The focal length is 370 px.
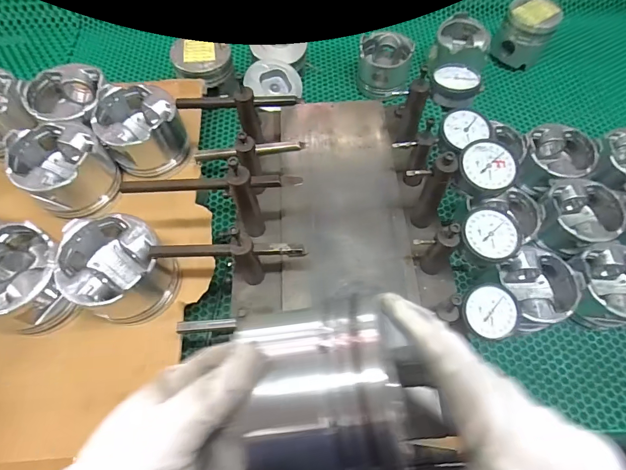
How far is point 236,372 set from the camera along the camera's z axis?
0.17 meters

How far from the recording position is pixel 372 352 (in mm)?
173

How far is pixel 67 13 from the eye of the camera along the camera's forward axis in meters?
0.83

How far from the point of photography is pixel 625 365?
0.52 metres

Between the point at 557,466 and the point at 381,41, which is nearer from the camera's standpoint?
the point at 557,466

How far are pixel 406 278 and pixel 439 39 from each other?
51.6 centimetres

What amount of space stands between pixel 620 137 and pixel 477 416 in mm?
637

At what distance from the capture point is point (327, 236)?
1.448 ft

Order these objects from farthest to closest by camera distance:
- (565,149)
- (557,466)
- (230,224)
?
(565,149) > (230,224) > (557,466)

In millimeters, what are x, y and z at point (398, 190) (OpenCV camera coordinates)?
(107, -56, 471)

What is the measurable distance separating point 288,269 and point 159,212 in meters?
0.19

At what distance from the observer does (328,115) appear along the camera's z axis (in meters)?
0.53

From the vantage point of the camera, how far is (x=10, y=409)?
375mm

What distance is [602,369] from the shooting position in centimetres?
51.3

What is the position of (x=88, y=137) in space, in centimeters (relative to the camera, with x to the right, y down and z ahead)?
(-27.3, -11.8, 45.4)

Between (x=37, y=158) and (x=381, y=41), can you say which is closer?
(x=37, y=158)

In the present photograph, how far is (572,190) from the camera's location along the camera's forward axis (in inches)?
21.70

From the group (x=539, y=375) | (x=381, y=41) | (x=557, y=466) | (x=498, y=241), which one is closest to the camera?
(x=557, y=466)

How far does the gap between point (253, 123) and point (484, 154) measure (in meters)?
0.26

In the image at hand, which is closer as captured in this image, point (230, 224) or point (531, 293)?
point (230, 224)

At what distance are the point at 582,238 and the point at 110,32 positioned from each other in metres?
0.99

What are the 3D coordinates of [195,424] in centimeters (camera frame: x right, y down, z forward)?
(-5.0, 8.1, 16.0)

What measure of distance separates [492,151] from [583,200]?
1.021ft
